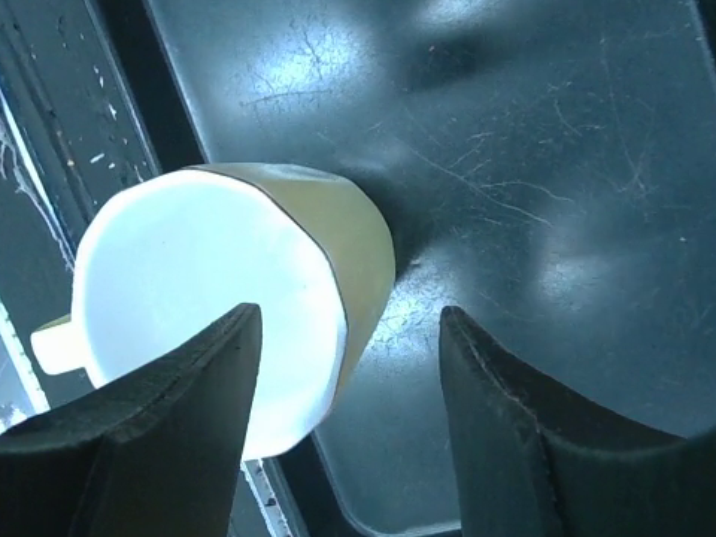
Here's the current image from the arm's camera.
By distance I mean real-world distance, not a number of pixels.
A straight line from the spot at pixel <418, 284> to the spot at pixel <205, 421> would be 6.5in long.
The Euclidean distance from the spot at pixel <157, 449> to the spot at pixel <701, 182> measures 8.6in.
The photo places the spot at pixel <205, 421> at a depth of 4.0in.
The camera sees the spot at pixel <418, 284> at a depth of 10.1in.
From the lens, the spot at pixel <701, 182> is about 8.6in away.
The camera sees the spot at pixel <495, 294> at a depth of 9.8in.
